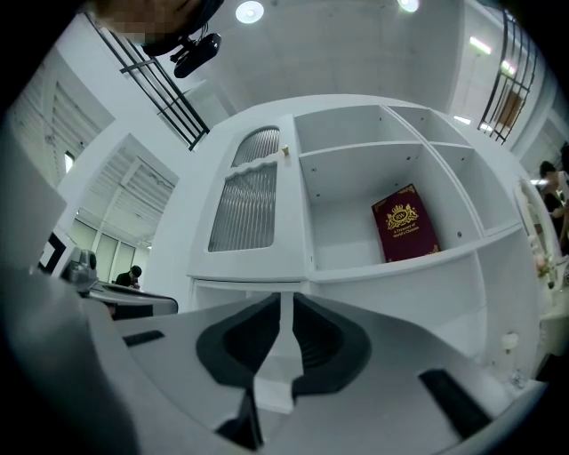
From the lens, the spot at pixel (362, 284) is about 15.1 in away.
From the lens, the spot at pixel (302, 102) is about 48.1 in away.
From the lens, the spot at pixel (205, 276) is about 10.5 in away.
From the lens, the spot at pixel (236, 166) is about 16.7 in away.
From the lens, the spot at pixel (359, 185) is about 17.8 in away.
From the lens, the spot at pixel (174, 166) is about 49.4 in away.
